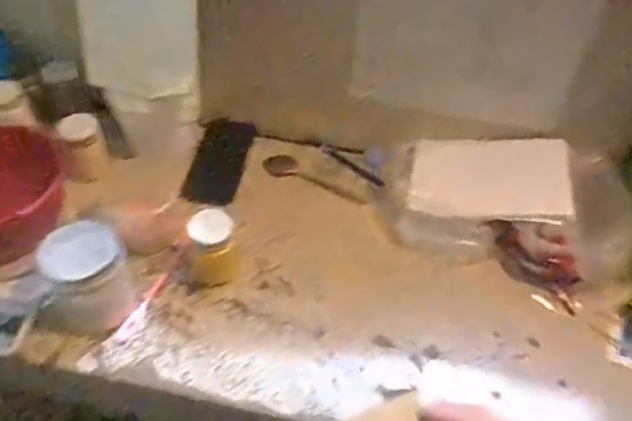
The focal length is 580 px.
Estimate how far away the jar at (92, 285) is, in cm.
66.5
